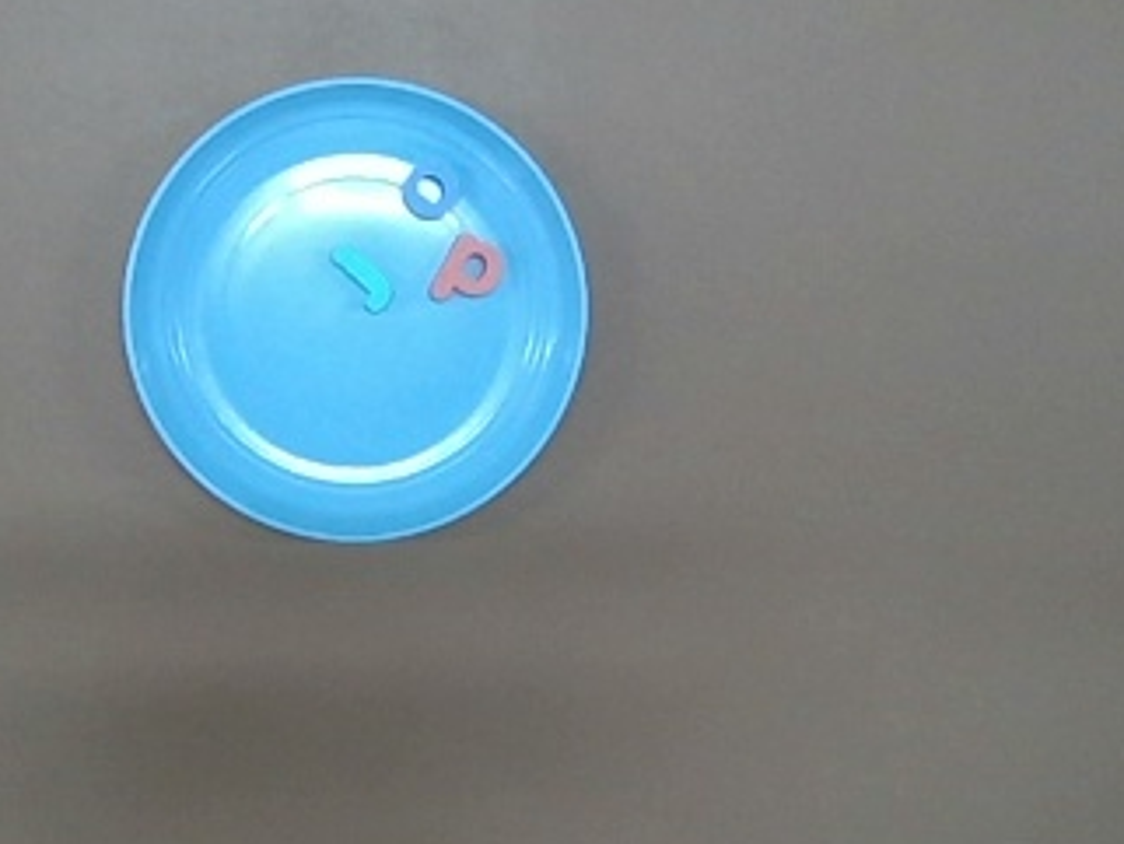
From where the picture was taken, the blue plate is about 59.0 cm away.
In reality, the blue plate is 19.6 cm wide.
